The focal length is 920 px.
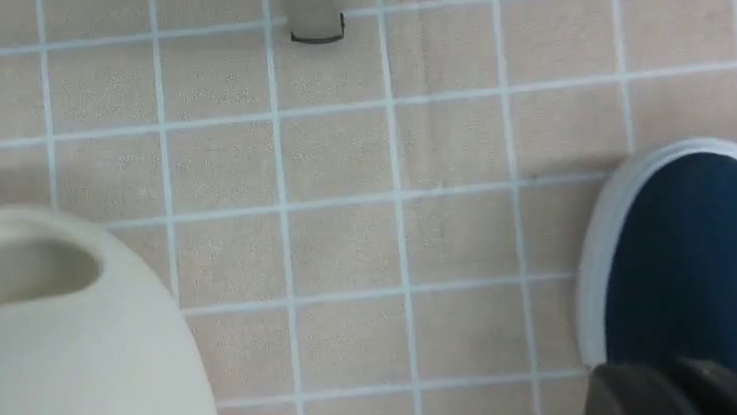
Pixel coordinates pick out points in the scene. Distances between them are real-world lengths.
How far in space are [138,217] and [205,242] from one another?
0.100 feet

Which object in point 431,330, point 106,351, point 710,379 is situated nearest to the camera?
point 710,379

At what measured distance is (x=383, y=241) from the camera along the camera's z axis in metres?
0.38

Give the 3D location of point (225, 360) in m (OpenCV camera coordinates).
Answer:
(-0.059, 0.063, 0.376)

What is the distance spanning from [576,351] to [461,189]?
0.258 ft

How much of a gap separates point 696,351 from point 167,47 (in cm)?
23.6

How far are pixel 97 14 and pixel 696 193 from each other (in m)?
0.25

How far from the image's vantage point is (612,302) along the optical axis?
348 millimetres

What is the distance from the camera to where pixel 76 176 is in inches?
15.03

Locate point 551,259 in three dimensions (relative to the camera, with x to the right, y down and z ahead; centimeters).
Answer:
(7.3, 2.1, 38.0)

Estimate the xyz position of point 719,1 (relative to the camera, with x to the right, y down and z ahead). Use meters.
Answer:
(0.141, -0.083, 0.388)

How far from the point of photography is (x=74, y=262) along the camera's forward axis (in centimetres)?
35.8

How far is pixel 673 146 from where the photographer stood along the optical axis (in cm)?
36.7

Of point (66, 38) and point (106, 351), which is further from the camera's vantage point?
point (66, 38)

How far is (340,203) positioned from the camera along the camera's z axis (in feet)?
1.25

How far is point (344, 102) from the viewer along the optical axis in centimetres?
38.5

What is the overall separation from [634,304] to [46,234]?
0.22 metres

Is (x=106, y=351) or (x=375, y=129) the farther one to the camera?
(x=375, y=129)

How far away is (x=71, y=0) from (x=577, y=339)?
25.2 cm

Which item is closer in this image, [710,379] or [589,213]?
[710,379]

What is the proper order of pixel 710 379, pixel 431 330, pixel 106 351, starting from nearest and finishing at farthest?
1. pixel 710 379
2. pixel 106 351
3. pixel 431 330

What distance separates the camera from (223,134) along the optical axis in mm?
383

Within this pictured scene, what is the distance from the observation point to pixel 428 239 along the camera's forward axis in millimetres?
381
